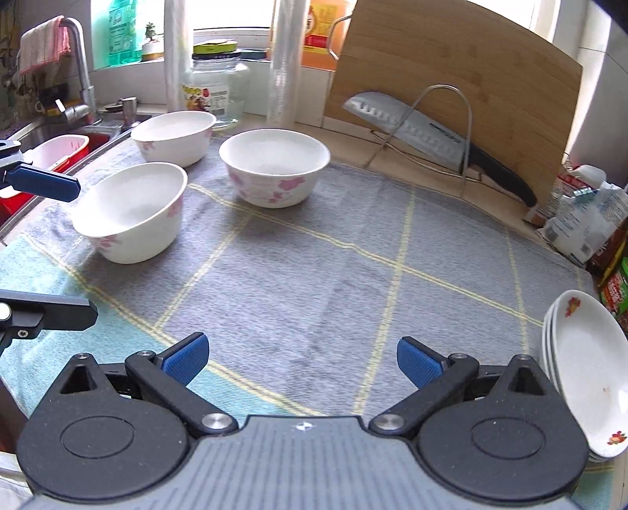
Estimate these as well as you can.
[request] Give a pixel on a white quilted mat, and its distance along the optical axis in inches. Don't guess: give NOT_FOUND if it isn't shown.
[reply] NOT_FOUND
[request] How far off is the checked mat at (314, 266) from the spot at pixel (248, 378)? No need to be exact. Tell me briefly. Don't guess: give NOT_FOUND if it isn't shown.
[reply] Around 4 inches, point to point.
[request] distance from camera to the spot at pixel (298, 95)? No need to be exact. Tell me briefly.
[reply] 17 inches or so.
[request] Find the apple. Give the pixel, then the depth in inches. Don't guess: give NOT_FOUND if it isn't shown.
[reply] NOT_FOUND
